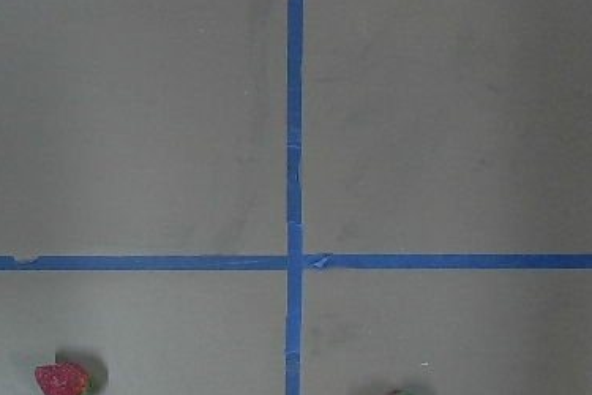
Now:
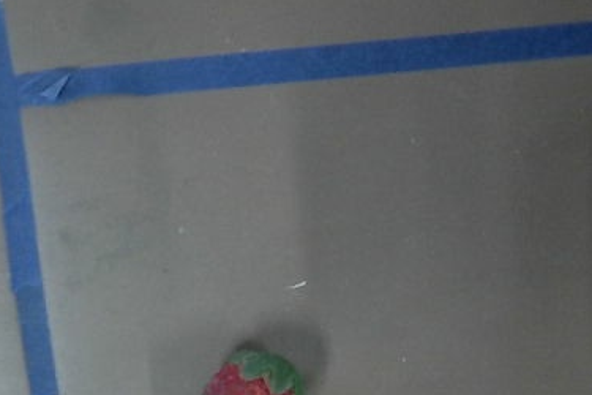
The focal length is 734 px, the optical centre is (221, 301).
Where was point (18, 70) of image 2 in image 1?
[304, 252]
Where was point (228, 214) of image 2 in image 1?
[393, 326]
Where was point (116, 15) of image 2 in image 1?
[352, 232]
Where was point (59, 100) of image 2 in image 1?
[322, 267]
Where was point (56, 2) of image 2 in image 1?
[326, 225]
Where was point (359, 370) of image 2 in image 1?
out of view
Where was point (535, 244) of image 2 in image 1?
[541, 353]
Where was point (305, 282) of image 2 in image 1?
[428, 362]
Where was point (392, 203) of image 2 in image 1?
[472, 327]
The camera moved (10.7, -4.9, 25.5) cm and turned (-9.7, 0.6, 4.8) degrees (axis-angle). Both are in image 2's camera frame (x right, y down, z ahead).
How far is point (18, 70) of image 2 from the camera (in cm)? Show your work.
Same point in image 1: (304, 252)
Lens distortion: small
Corrected for the turn = (304, 252) rotated by (9.7, -0.6, -4.8) degrees = (289, 118)
Shift in x = 289 − 18 = 271 px
Pixels from centre = 289 − 221 = 68 px
Depth = (focal length × move right − pixels from centre × move ahead) ÷ shift = (734 × 10.7 − 68 × 25.5) ÷ 271 = (7853.8 − 1734) ÷ 271 = 6119.8 ÷ 271 = 22.6 cm
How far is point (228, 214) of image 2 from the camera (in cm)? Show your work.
Same point in image 1: (393, 326)
Lens distortion: small
Corrected for the turn = (393, 326) rotated by (9.7, -0.6, -4.8) degrees = (383, 187)
Shift in x = 383 − 228 = 155 px
Pixels from centre = 383 − 221 = 162 px
Depth = (focal length × move right − pixels from centre × move ahead) ÷ shift = (734 × 10.7 − 162 × 25.5) ÷ 155 = (7853.8 − 4131) ÷ 155 = 3722.8 ÷ 155 = 24.0 cm
